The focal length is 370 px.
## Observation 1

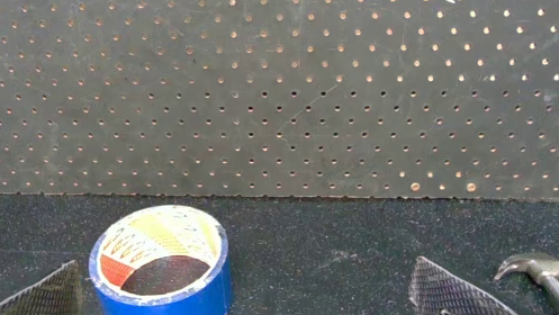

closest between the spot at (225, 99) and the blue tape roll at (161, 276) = blue tape roll at (161, 276)
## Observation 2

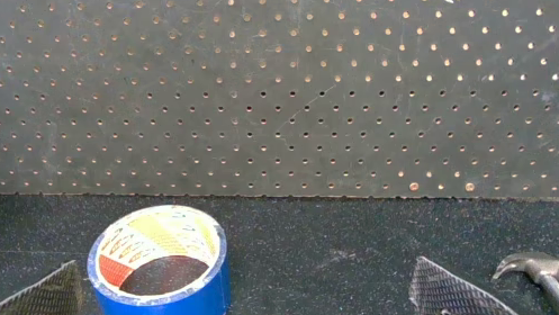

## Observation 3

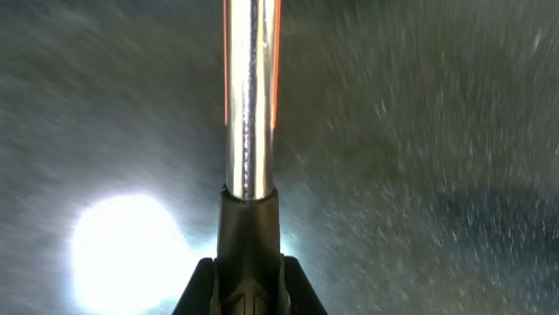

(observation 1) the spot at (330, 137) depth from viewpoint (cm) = 34.4
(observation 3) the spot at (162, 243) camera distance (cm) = 22.9
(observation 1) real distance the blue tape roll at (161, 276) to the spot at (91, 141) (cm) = 15.6
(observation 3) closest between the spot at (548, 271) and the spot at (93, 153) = spot at (93, 153)
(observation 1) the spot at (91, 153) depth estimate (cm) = 35.1
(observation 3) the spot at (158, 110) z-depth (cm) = 22.6
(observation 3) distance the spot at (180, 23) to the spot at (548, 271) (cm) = 28.9
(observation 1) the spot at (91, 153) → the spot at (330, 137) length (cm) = 23.3
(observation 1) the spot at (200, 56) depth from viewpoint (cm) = 31.6
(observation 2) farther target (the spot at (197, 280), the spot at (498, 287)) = spot at (498, 287)
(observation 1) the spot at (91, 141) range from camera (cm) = 34.6
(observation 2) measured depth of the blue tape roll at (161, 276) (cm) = 28.2
